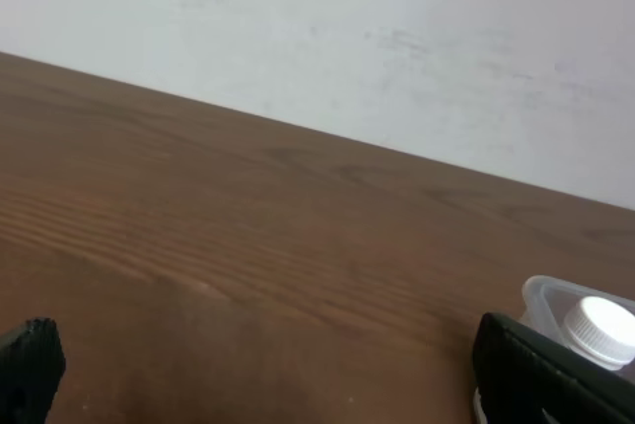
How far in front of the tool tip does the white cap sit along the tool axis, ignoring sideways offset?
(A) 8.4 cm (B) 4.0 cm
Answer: A
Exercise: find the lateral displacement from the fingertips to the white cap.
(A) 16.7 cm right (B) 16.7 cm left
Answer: A
